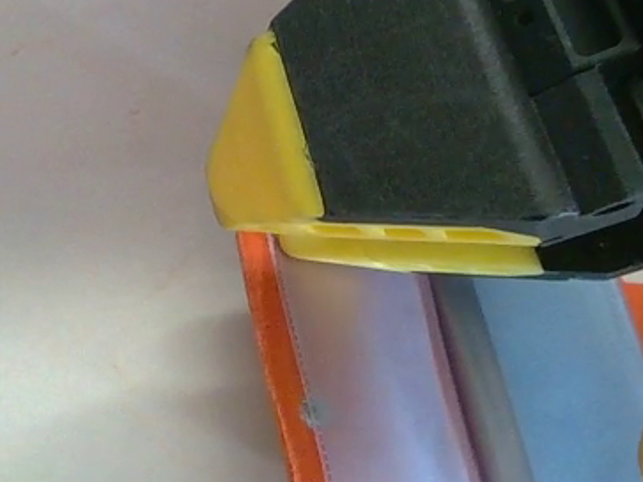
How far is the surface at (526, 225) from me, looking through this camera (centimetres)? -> 10.0
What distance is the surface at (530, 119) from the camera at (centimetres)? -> 10.0
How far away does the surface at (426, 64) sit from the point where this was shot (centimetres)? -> 10.3
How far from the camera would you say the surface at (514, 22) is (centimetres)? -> 10.4
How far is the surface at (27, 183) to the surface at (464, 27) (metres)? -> 0.146
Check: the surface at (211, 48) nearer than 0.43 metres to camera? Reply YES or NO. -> YES
